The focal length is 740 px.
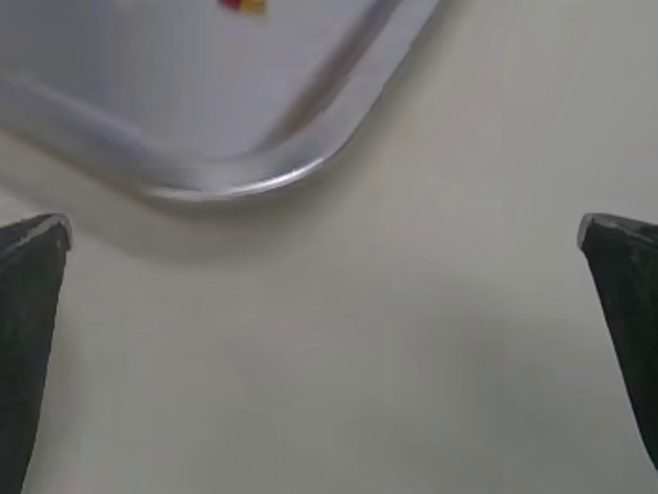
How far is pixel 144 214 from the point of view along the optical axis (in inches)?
7.79

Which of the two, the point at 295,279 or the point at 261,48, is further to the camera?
the point at 261,48

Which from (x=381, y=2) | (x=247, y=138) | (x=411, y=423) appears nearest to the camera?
(x=411, y=423)

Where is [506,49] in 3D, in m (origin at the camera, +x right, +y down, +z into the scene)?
(0.058, -0.064, 0.242)

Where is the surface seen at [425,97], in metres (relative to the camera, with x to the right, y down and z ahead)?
(0.030, -0.046, 0.229)

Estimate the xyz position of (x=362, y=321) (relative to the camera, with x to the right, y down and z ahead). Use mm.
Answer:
(8, 18, 189)

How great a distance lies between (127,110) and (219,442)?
100mm

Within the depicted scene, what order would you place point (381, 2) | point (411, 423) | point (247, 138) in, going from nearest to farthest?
1. point (411, 423)
2. point (247, 138)
3. point (381, 2)

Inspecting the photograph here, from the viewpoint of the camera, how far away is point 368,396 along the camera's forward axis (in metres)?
0.179

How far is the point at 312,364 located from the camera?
183 mm

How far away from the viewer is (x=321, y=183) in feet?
0.685

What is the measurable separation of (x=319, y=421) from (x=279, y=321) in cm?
2.6

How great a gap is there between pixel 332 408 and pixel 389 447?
15 millimetres

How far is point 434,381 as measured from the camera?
18.1 centimetres

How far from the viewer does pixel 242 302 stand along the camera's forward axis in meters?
0.188

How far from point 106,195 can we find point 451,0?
0.136 meters

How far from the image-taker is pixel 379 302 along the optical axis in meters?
0.192

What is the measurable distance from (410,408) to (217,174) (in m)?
0.071

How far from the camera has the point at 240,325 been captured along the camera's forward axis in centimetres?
18.6

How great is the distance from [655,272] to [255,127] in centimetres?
14.4

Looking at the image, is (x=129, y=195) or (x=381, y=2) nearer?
(x=129, y=195)

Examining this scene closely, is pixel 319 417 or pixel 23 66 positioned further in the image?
pixel 23 66

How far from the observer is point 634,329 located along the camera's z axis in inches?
3.73
